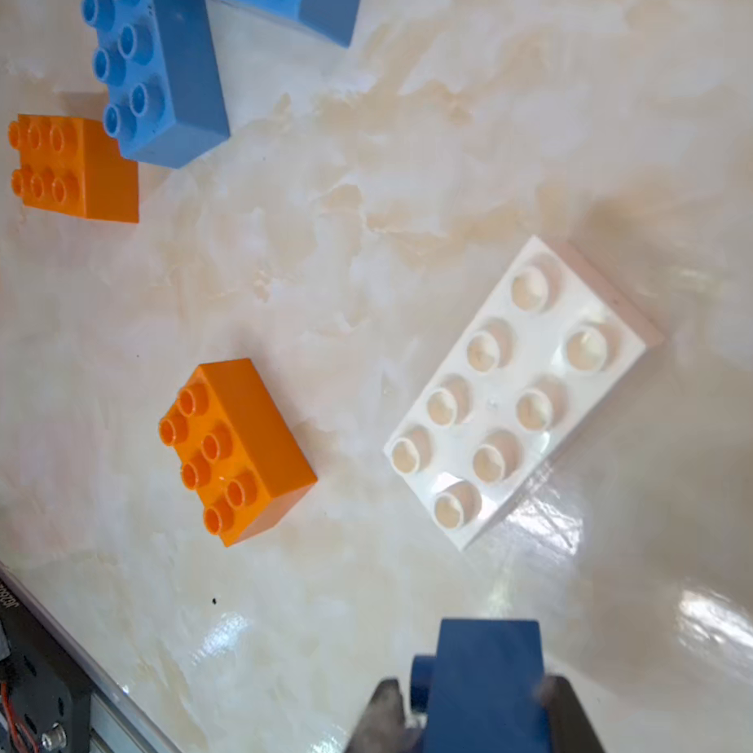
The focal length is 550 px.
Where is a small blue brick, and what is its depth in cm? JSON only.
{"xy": [165, 119], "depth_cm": 16.5}
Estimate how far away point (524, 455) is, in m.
0.12
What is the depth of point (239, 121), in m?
0.17
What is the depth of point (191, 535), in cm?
21.8
